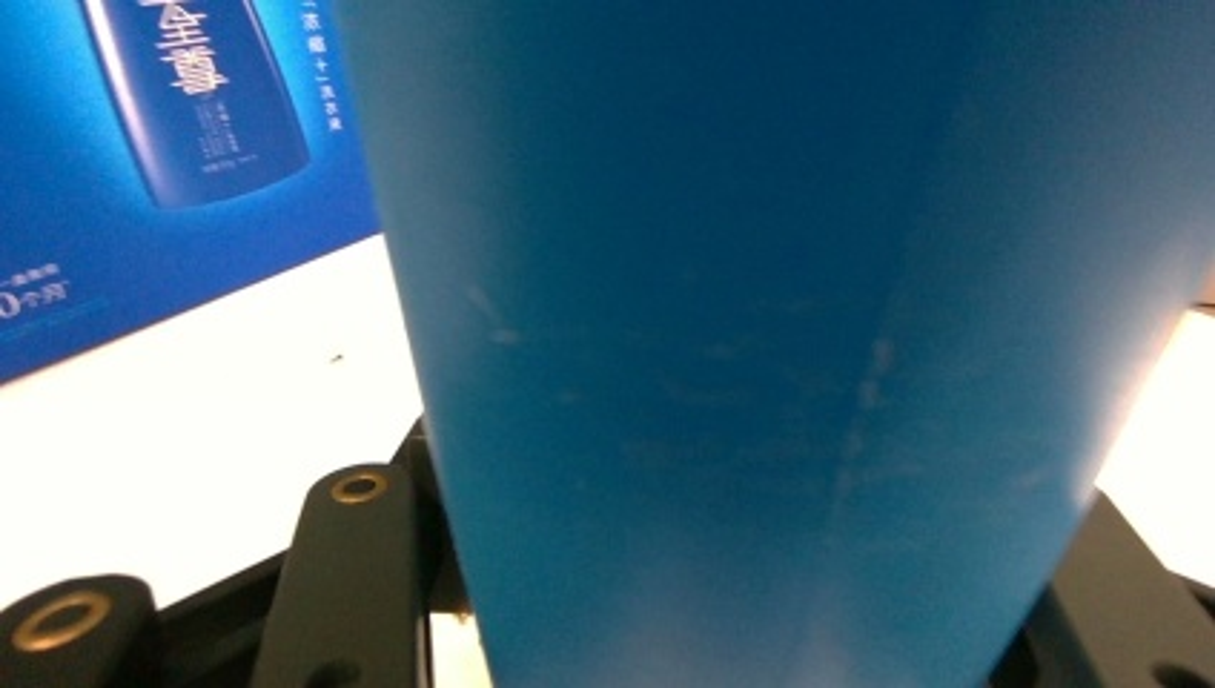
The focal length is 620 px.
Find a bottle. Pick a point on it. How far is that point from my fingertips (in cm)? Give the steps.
Where the fingertips would meet: at (655, 391), depth ≈ 11.2 cm
Bottle: at (184, 50), depth ≈ 23.7 cm
Forward = object depth - fingertip depth = 23.7 - 11.2 = 12.5 cm
Right of the fingertips ≈ -17.1 cm
Down from the fingertips ≈ -12.2 cm
Distance = √(forward² + right² + down²) = √(12.5² + (-17.1)² + (-12.2)²) = 24.4 cm
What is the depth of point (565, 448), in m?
0.053
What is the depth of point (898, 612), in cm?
6.1
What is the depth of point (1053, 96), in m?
0.035
